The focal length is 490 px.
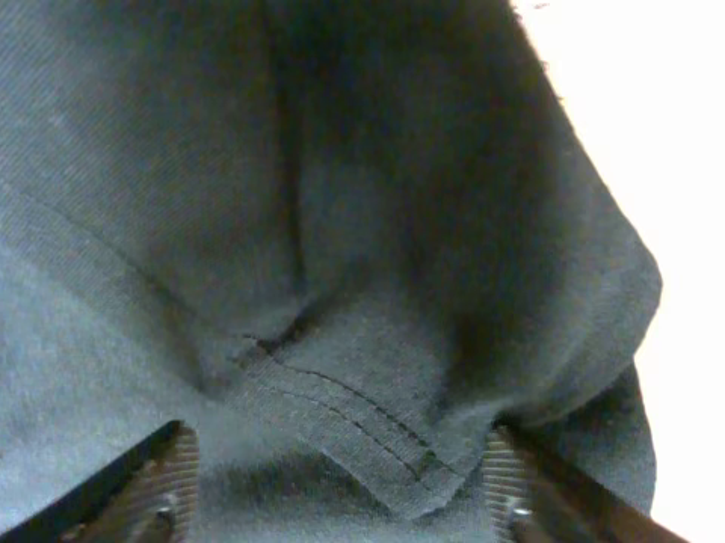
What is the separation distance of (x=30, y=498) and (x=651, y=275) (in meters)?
0.160

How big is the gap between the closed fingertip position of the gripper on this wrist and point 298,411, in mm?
23

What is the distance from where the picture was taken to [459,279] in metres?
0.101

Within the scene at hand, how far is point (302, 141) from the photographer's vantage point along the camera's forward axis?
0.311 ft

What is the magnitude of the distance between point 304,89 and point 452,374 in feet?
0.216

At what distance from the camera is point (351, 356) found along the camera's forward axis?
0.361 feet

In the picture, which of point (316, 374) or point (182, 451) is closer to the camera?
point (182, 451)

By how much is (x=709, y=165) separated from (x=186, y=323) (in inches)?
4.26

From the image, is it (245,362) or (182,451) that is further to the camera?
(245,362)

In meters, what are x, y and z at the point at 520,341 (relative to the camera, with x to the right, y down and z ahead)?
(0.032, 0.014, 0.100)

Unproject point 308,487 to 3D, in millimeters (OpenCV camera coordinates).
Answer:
(-14, 56, 126)

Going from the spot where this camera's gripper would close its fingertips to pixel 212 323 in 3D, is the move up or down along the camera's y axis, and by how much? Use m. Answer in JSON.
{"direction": "up", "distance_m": 0.023}

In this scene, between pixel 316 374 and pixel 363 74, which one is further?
pixel 316 374

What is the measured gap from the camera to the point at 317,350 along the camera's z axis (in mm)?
111

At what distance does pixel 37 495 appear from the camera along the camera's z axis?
0.127 meters

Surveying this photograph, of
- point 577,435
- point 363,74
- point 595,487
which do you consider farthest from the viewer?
point 577,435

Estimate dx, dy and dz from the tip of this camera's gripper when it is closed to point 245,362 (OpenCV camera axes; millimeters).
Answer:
(-23, -13, 18)

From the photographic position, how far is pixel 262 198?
97mm

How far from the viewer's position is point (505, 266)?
9.8 centimetres

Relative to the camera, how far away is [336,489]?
0.125 metres

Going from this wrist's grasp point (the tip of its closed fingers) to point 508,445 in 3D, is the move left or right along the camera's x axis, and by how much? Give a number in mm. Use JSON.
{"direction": "right", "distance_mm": 30}

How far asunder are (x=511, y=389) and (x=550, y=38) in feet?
0.218

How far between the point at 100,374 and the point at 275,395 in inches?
1.71

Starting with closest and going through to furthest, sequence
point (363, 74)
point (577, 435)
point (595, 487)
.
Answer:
point (595, 487)
point (363, 74)
point (577, 435)

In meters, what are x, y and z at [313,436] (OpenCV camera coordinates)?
(-0.012, 0.040, 0.117)

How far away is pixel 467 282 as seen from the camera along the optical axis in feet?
0.331

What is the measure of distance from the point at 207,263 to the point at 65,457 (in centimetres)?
6.9
